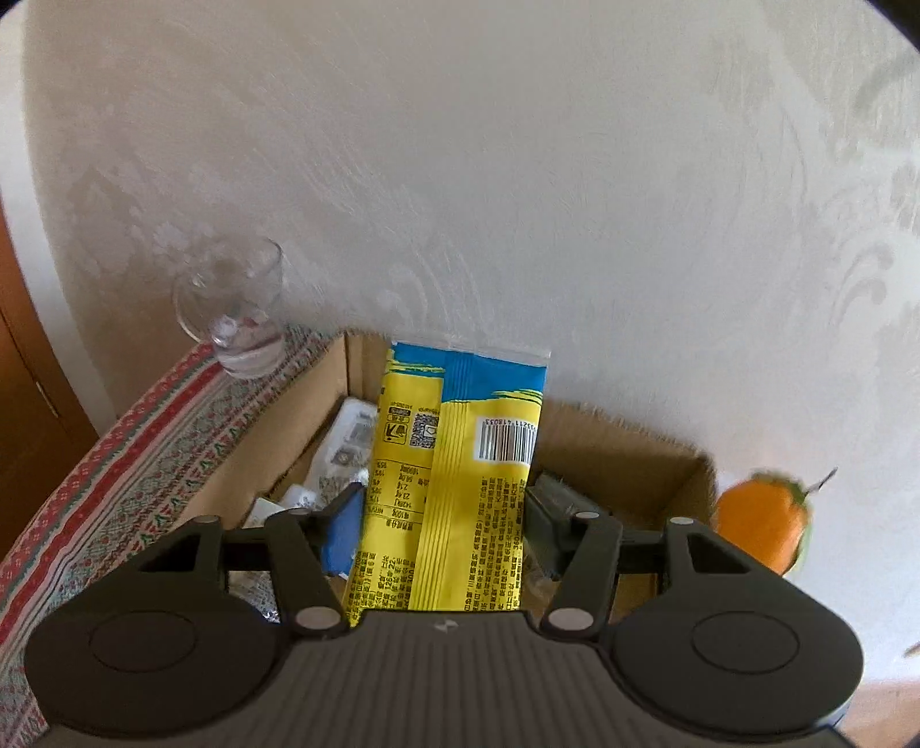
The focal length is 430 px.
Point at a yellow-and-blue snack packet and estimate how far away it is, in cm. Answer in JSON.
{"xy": [471, 544], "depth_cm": 12.6}
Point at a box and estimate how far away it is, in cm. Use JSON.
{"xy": [650, 479], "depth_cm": 24.7}
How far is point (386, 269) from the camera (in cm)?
30.4
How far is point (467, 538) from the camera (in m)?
0.127
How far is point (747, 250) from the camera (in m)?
0.197
